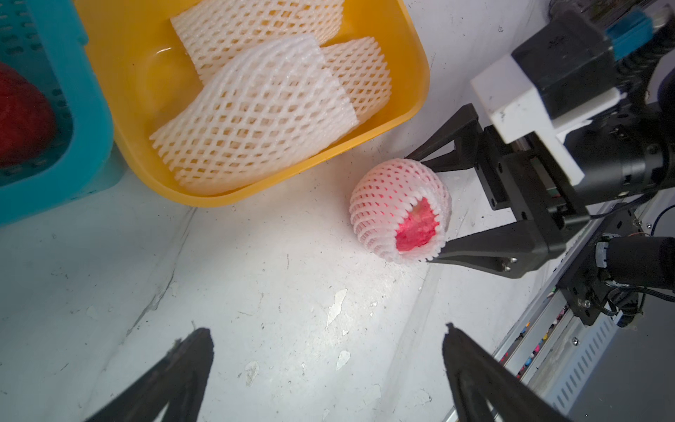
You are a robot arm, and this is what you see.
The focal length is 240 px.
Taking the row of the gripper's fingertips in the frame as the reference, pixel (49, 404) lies below it.
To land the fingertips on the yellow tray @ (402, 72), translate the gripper 7 centimeters right, 9 centimeters up and 20 centimeters forward.
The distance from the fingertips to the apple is 12 centimeters.
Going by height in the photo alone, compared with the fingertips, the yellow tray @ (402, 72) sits higher.
